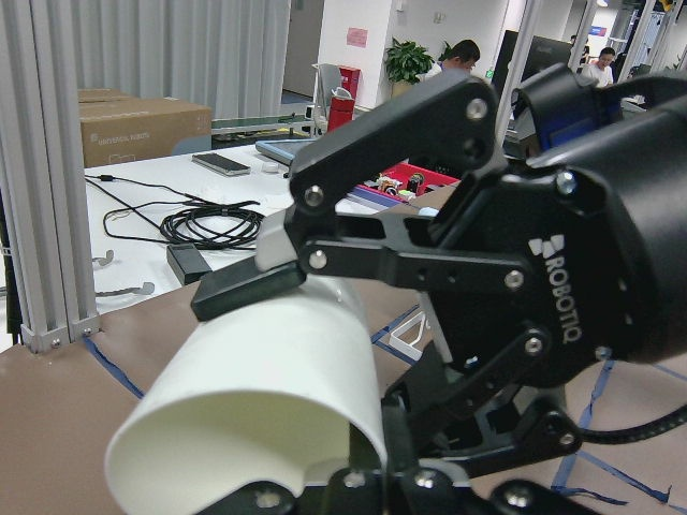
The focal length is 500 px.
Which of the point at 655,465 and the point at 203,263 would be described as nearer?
the point at 655,465

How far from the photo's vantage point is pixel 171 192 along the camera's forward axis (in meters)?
1.137

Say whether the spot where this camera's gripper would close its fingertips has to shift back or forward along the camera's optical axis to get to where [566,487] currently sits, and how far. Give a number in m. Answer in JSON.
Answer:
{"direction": "forward", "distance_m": 0.282}

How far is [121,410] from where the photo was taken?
17.62 inches

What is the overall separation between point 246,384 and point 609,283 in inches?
4.17

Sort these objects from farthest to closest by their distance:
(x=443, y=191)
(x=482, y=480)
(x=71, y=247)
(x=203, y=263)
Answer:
(x=443, y=191)
(x=203, y=263)
(x=71, y=247)
(x=482, y=480)

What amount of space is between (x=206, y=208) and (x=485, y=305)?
3.139 ft

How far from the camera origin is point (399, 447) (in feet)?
0.429

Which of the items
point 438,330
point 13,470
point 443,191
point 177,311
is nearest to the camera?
point 438,330

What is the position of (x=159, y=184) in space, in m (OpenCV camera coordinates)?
(-0.440, -0.179, 1.175)

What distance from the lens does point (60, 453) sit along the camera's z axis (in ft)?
1.306

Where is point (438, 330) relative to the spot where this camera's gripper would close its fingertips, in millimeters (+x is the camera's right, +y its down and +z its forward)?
(18, -34, 2)

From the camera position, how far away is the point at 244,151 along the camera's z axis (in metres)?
1.527

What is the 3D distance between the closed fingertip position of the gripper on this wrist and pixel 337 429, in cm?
1.9

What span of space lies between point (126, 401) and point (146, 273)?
0.388 metres

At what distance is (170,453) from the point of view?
150 millimetres

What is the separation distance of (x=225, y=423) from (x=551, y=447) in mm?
116

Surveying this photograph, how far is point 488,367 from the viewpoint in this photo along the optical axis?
15.9cm

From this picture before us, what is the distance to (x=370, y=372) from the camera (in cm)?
15.1

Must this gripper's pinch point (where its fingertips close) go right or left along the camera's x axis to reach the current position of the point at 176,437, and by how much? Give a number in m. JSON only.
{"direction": "left", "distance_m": 0.064}

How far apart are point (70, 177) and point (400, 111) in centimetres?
40.6

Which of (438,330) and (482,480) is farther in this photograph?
(482,480)

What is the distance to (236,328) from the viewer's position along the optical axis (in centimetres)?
14.0

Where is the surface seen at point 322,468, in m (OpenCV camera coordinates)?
(-0.007, 0.066, 0.158)

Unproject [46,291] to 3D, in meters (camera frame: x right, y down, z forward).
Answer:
(-0.280, 0.030, 0.466)

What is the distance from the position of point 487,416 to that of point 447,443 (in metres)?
0.020

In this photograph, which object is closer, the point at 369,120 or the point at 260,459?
the point at 369,120
